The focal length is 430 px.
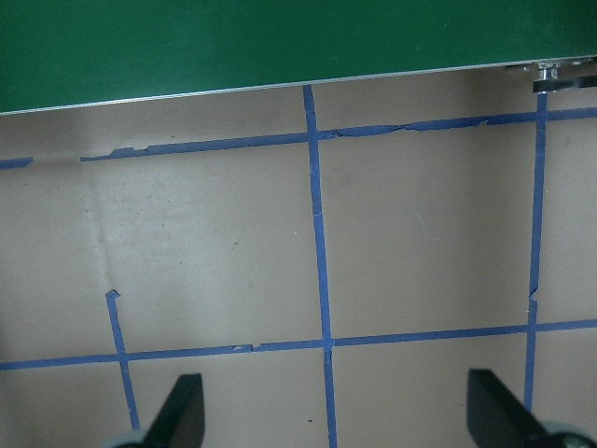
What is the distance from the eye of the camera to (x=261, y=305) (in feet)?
1.636

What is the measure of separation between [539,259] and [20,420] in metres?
0.656

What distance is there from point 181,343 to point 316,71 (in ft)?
1.132

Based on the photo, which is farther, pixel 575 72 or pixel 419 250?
pixel 419 250

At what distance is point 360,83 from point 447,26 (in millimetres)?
103

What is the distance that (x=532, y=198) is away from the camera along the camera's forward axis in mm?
466

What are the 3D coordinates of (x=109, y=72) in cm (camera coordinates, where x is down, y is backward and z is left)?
(-13.0, -37.1, 16.6)

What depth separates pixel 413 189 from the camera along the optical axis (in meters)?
0.465

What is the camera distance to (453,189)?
0.464 metres

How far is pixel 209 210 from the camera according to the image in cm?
47.3

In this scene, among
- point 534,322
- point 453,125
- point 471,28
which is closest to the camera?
point 471,28

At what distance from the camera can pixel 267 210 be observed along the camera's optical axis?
0.472 meters

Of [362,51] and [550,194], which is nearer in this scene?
[362,51]

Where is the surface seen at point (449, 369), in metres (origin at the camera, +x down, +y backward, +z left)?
(0.174, -0.515, -0.176)

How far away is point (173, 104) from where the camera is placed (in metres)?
0.446

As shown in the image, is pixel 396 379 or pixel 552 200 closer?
pixel 552 200

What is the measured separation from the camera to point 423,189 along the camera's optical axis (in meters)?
0.465

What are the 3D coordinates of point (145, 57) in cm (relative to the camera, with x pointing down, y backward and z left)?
(-14.2, -36.8, 13.4)

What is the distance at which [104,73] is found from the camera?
0.371 meters

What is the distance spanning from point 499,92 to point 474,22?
4.17 inches

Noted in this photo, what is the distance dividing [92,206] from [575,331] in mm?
568

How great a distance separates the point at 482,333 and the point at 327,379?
0.190 meters

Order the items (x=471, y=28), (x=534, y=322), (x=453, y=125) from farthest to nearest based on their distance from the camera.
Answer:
(x=534, y=322), (x=453, y=125), (x=471, y=28)
